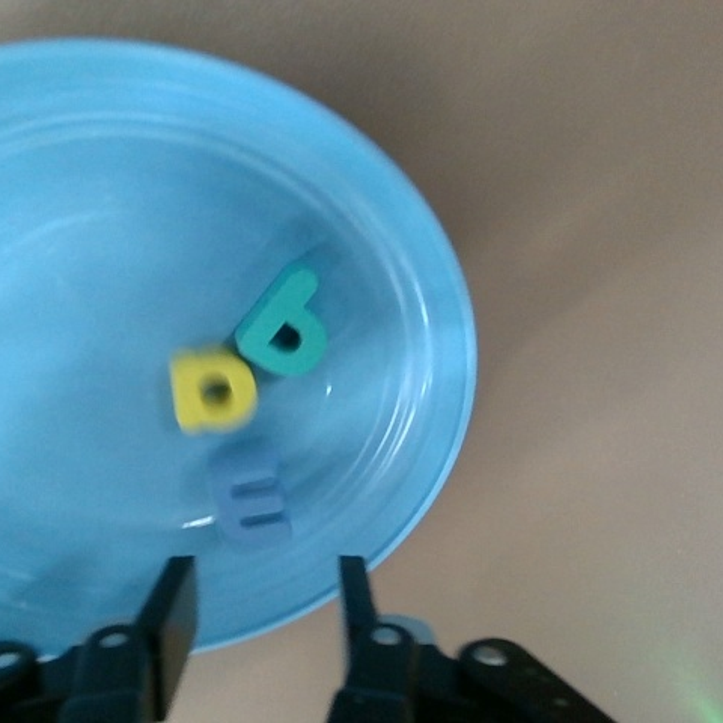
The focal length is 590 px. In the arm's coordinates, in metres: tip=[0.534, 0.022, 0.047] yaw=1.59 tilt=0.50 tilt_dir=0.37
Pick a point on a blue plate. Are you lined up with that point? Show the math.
Blue plate: pixel (48, 217)
Spot straight below the gripper: (248, 478)
Offset right in the image ≈ -0.045 m
Offset up in the image ≈ 0.094 m
Image right, in the arm's axes = (cos(yaw), sin(yaw)) = (cos(1.59), sin(1.59)) = (-0.019, 1.000)
Image up, in the arm's axes = (-sin(yaw), cos(yaw)) = (-1.000, -0.019)
Move = offset right × image right + offset up × image up = -0.045 × (-0.019, 1.000) + 0.094 × (-1.000, -0.019) = (-0.093, -0.047) m
Target = tip + move = (0.534, 0.022) + (-0.093, -0.047) = (0.441, -0.025) m
Distance to move = √((-0.093)² + (-0.047)²) = 0.104 m
Lined up (within 0.02 m)? 0.104 ≥ 0.02, so no
